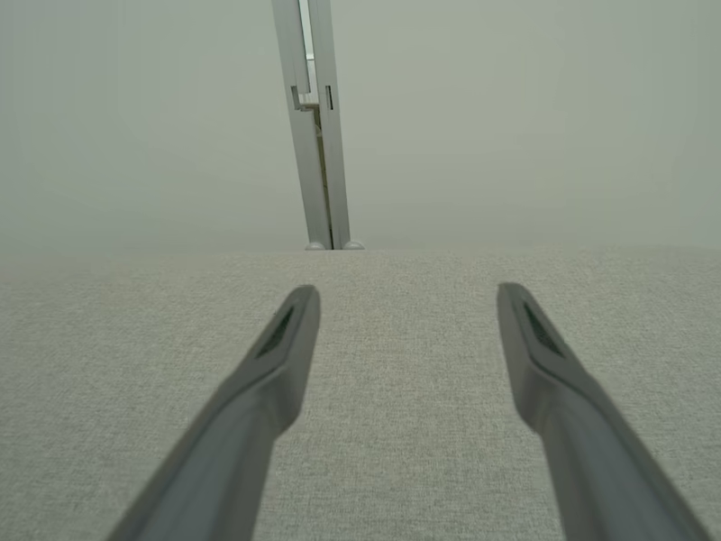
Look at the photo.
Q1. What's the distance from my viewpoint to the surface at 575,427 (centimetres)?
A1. 6.9

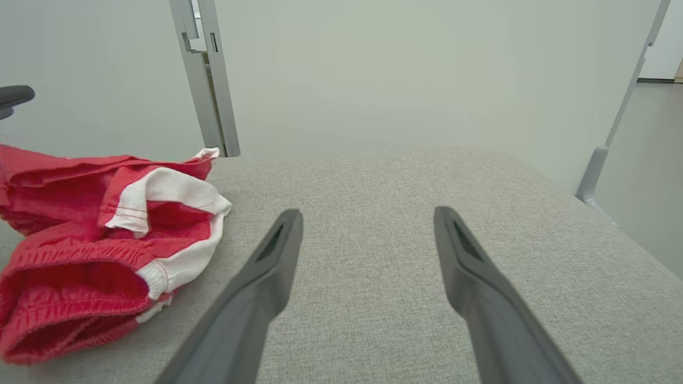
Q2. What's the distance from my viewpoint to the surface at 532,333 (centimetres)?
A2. 6.2

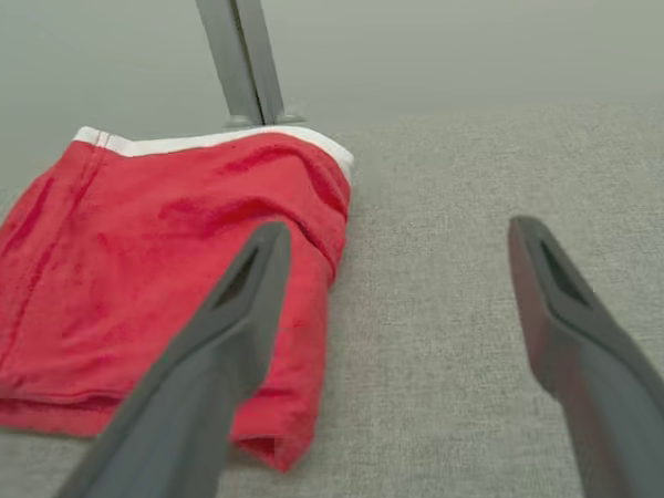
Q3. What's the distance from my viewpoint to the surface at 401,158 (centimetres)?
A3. 35.6

